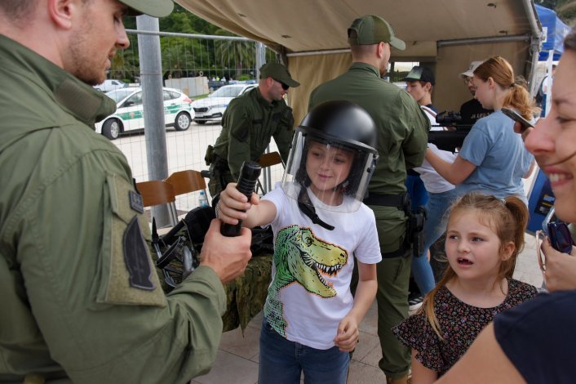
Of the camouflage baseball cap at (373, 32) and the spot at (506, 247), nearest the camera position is the spot at (506, 247).
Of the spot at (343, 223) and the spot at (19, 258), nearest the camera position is the spot at (19, 258).
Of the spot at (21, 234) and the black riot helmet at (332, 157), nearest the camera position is the spot at (21, 234).
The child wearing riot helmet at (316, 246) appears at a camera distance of 5.3 feet.
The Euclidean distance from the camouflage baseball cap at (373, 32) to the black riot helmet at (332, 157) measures 3.0 feet.
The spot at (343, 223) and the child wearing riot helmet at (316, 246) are 0.4 feet apart.
